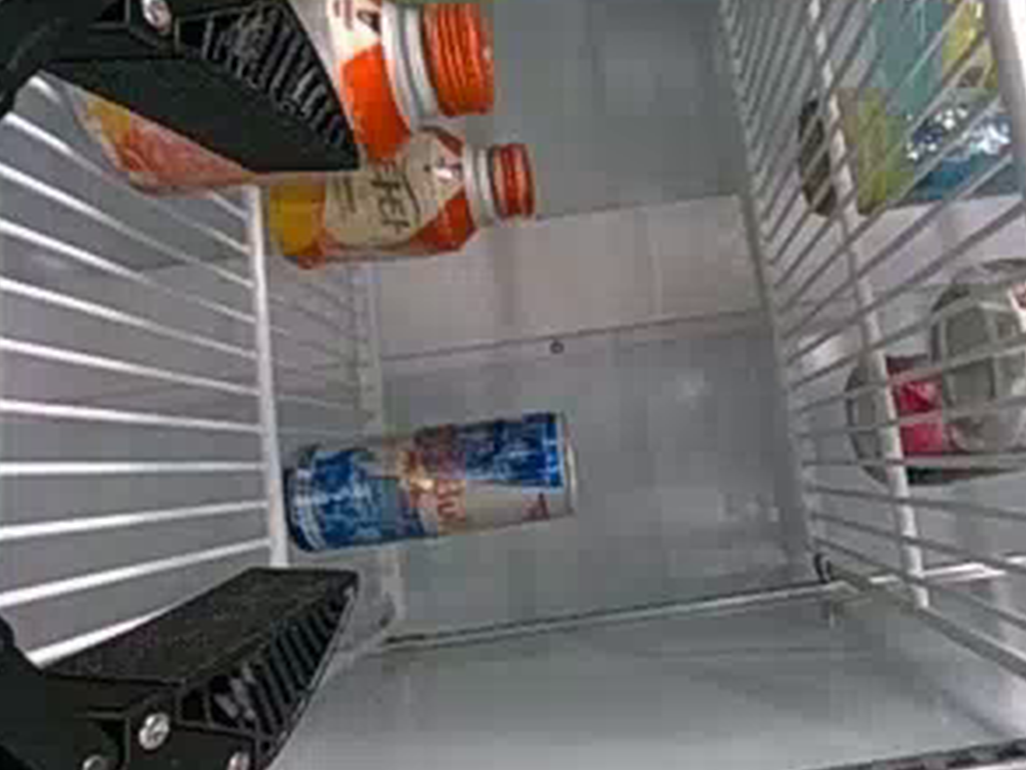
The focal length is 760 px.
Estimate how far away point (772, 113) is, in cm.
47.3
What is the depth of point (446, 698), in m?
0.35
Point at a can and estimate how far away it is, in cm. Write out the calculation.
Location: (477, 477)
Edges: (289, 502), (573, 463)
Size in the image = √((573 - 289)² + (502 - 463)²) = 287 px
Physical size ≈ 13.0 cm
Depth = focal length · physical size / size in the image = 760 · 13.0 / 287 = 34.4 cm
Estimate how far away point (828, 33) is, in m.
0.37
